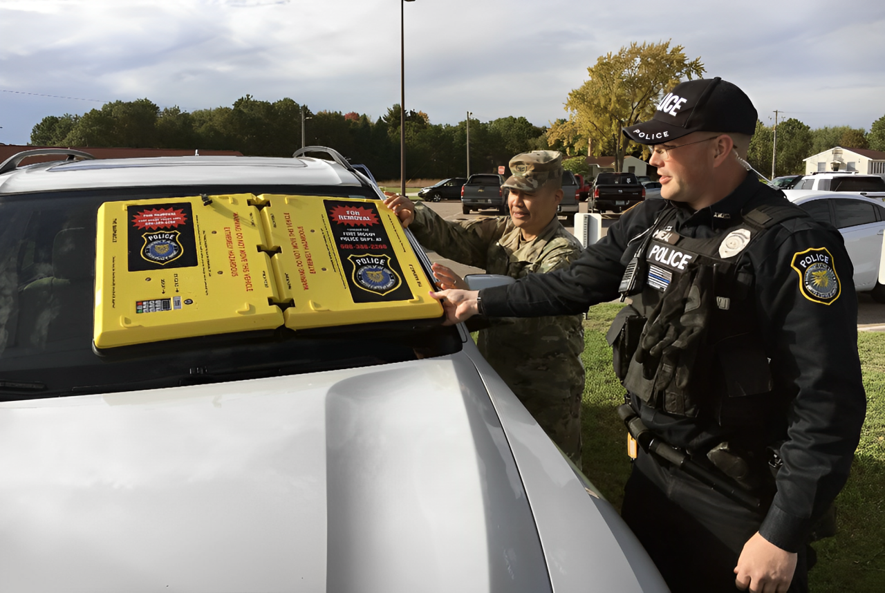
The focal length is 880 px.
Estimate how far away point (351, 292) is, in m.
2.068
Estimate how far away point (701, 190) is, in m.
1.906
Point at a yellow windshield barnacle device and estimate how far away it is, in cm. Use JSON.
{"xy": [249, 265], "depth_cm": 205.9}
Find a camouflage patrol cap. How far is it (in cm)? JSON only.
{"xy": [534, 171], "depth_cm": 267.5}
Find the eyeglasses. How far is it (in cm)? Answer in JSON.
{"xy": [666, 148], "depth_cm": 192.4}
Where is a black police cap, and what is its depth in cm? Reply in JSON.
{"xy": [697, 113], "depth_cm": 186.0}
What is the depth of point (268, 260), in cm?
209.0
